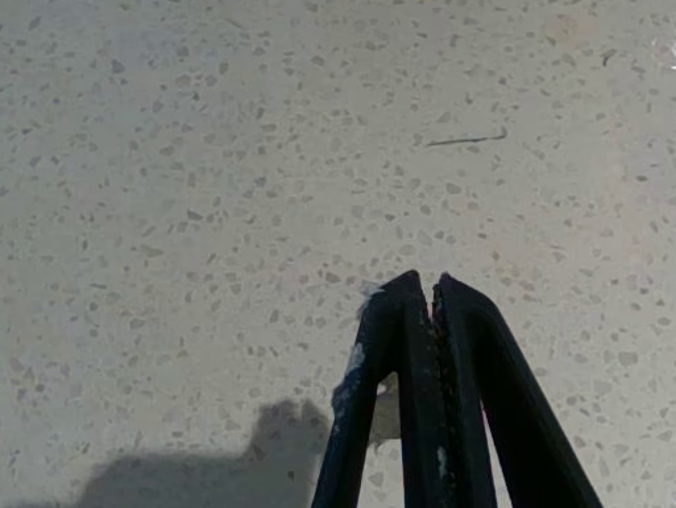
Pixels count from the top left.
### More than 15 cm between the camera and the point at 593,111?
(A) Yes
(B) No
(A) Yes

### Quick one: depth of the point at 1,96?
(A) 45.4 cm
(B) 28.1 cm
(B) 28.1 cm

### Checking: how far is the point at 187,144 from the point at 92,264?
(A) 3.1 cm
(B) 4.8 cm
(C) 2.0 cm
(B) 4.8 cm

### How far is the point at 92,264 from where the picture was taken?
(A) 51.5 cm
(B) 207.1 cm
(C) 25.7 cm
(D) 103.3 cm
(C) 25.7 cm

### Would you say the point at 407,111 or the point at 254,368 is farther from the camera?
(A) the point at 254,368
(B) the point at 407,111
(B) the point at 407,111

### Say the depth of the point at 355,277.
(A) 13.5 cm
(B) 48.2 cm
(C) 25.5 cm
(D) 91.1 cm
(C) 25.5 cm

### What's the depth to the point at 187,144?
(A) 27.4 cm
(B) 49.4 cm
(A) 27.4 cm

